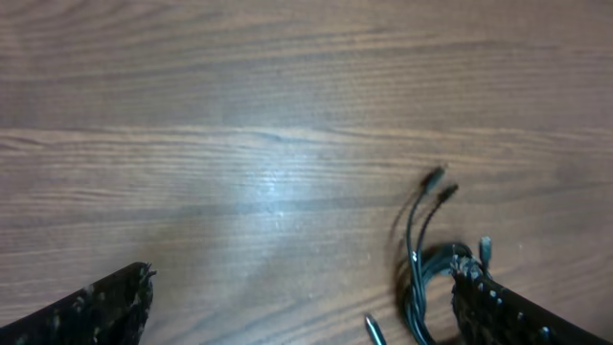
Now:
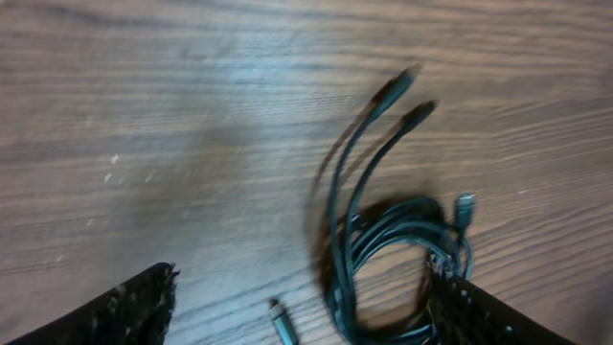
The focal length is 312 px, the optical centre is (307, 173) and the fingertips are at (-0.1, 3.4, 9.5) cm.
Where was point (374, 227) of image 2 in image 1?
[428, 262]
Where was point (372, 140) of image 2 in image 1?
[422, 207]
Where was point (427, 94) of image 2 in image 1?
[452, 180]
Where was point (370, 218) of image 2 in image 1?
[425, 258]
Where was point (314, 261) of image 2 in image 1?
[392, 287]
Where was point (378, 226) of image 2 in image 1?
[431, 262]
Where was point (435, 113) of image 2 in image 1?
[458, 192]
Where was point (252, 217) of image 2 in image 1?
[354, 254]
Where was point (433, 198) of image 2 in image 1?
[463, 245]
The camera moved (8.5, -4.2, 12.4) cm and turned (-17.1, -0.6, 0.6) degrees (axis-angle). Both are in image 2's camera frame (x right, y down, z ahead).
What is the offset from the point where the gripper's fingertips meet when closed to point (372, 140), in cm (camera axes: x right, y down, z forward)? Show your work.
Match in image 1: (422, 207)
Lens distortion: small
With the camera's turn undone = (422, 207) rotated by (17.1, 0.6, -0.6) degrees = (427, 112)
Disparity in x = 427 - 372 = 55 px
Pixels from centre = 427 - 307 = 120 px
Depth = (focal length × move right - pixels from centre × move ahead) / disparity = (312 × 8.5 - 120 × 12.4) / 55 = (2652 - 1488) / 55 = 1164 / 55 = 21.2 cm
Right of the camera = (x - centre x) × depth / focal length = (372 - 307) × 21.2 / 312 = 4.4 cm
Down from the camera = (y - centre y) × depth / focal length = (140 - 173) × 21.2 / 312 = -2.2 cm
From the fingertips = (right, down, depth) - fingertips = (4.4, -2.2, 21.2) - (-0.1, 3.4, 9.5) = (4.5, -5.6, 11.7) cm
Between the fingers? no
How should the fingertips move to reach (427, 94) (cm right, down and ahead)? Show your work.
Match in image 1: (452, 180)
Lens distortion: small
With the camera's turn undone = (452, 180) rotated by (17.1, 0.6, -0.6) degrees = (461, 83)
Disparity in x = 461 - 427 = 34 px
Pixels from centre = 461 - 307 = 154 px
Depth = (focal length × move right - pixels from centre × move ahead) / disparity = (312 × 8.5 - 154 × 12.4) / 34 = (2652 - 1909.6) / 34 = 742.4 / 34 = 21.8 cm
Right of the camera = (x - centre x) × depth / focal length = (427 - 307) × 21.8 / 312 = 8.4 cm
Down from the camera = (y - centre y) × depth / focal length = (94 - 173) × 21.8 / 312 = -5.5 cm
From the fingertips = (right, down, depth) - fingertips = (8.4, -5.5, 21.8) - (-0.1, 3.4, 9.5) = (8.5, -8.9, 12.3) cm
Between the fingers? no
